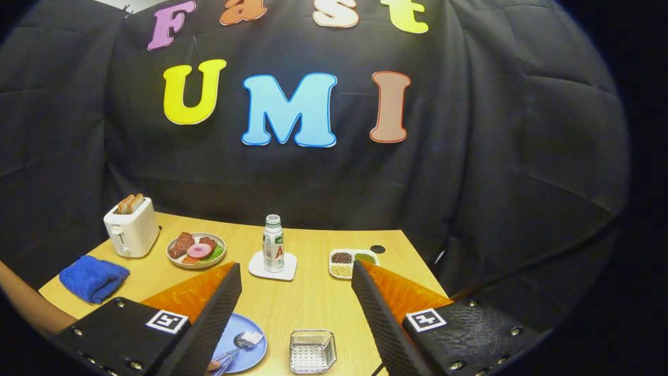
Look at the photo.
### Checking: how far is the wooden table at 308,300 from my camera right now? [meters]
Estimated at 0.528 m.

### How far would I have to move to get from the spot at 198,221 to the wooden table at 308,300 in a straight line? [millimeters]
Roughly 672 mm in a straight line.

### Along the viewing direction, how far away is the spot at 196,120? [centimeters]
Roughly 76.4 cm from the viewpoint.

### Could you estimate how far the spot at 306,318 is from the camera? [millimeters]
It's about 461 mm away.

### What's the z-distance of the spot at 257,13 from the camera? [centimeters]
63.1 cm from the camera.

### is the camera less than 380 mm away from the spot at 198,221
no

